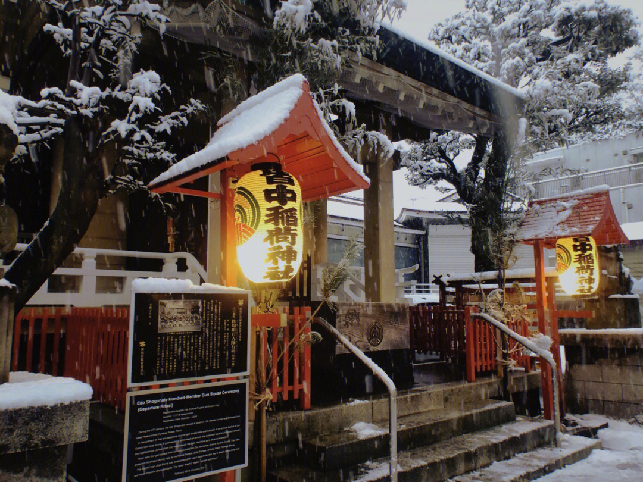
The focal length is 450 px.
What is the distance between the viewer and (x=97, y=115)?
17.9ft

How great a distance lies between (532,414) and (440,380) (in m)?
2.71

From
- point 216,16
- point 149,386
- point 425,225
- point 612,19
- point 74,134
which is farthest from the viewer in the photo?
point 425,225

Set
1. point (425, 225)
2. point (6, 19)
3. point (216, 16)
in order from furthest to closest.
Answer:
point (425, 225)
point (6, 19)
point (216, 16)

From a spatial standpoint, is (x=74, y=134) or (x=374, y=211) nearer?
(x=74, y=134)

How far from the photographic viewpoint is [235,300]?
4066 mm

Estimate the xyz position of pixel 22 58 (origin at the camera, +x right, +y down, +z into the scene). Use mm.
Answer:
(-5958, -3634, 8914)

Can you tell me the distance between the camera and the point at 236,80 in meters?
6.94

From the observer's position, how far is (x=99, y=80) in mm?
7379

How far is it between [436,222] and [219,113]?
22477 mm

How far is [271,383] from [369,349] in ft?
7.20

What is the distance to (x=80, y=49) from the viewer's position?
551cm

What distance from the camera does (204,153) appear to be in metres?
4.39

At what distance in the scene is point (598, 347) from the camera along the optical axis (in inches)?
399

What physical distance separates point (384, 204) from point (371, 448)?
588cm

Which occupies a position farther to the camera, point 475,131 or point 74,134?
point 475,131

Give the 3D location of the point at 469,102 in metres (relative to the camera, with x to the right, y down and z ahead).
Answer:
(3.51, -3.28, 10.61)

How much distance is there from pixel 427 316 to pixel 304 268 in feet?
10.4

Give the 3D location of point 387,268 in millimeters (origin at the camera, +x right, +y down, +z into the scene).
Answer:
(1470, 613, 9914)

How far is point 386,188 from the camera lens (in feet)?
33.7

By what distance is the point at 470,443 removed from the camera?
604 cm

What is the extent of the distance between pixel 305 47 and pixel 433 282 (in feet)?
26.8

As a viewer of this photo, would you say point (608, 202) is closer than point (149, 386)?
No
